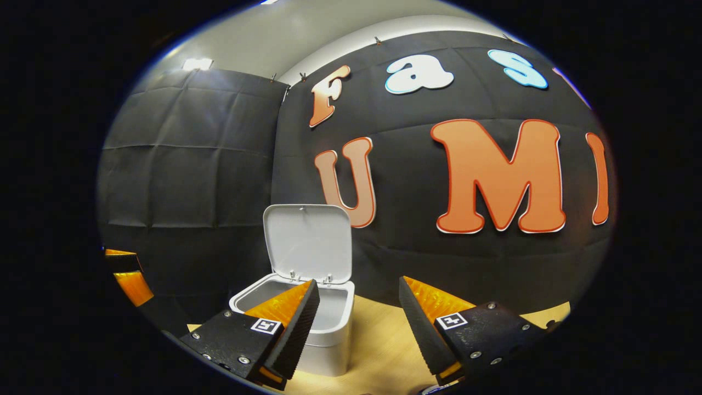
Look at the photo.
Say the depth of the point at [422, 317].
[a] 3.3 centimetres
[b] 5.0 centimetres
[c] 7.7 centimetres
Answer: [c]
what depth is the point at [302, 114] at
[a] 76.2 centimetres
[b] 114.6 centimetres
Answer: [a]
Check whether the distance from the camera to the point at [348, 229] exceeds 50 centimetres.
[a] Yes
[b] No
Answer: [b]
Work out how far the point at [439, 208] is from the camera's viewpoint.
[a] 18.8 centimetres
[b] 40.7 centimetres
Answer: [b]
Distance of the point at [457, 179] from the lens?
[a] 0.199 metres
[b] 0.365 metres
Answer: [b]
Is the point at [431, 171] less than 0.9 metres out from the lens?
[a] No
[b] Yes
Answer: [b]
